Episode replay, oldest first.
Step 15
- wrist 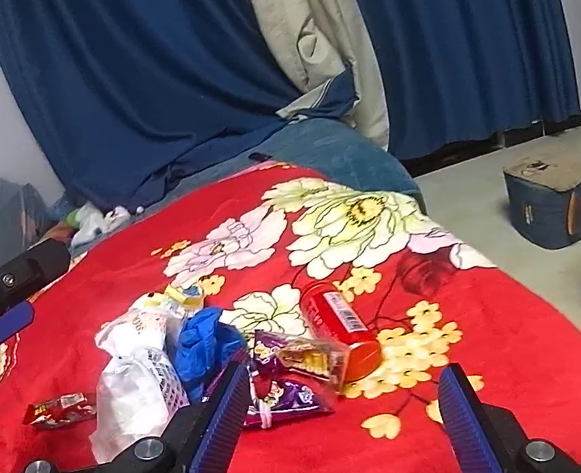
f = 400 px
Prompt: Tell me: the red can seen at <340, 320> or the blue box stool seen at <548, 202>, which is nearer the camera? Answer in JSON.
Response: {"answer": "red can"}

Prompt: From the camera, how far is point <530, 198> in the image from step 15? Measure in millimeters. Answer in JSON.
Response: {"answer_mm": 1074}

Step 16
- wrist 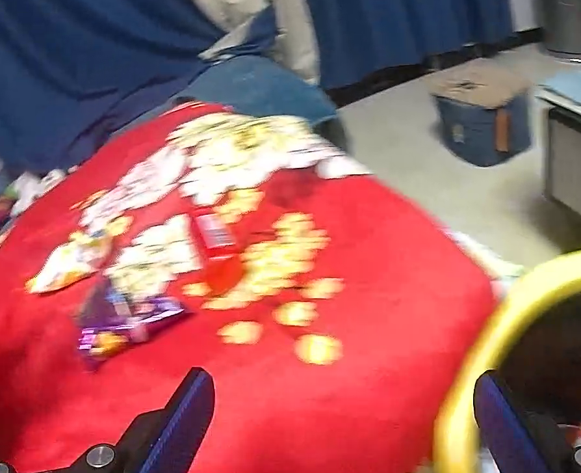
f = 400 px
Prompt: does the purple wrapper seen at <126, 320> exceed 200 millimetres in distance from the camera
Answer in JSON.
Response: {"answer": true}

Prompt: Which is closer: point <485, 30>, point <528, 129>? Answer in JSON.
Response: {"answer": "point <528, 129>"}

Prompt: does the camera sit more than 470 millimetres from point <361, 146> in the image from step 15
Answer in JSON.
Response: {"answer": true}

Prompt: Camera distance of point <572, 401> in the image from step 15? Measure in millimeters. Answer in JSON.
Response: {"answer_mm": 157}

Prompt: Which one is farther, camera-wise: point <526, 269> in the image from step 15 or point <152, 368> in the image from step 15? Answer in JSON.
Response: {"answer": "point <526, 269> in the image from step 15"}

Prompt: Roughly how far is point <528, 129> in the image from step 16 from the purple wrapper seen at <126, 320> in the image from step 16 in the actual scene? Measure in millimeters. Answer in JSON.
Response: {"answer_mm": 1311}

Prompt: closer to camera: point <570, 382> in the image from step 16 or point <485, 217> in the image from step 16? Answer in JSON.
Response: {"answer": "point <570, 382> in the image from step 16"}

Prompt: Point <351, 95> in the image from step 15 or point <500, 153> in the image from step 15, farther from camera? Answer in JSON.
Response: {"answer": "point <500, 153> in the image from step 15"}

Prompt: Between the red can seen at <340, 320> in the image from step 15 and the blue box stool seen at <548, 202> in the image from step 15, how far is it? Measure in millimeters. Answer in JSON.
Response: {"answer_mm": 1076}

